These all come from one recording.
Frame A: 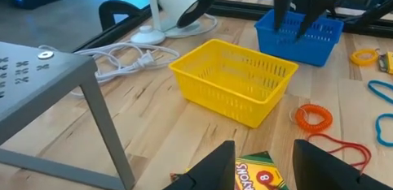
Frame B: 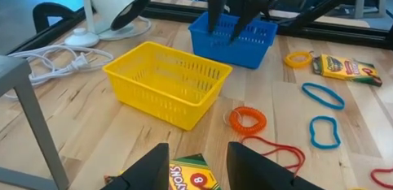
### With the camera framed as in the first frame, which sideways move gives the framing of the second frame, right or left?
right

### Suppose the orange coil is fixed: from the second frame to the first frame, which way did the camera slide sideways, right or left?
left

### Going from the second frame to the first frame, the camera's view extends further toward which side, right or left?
left

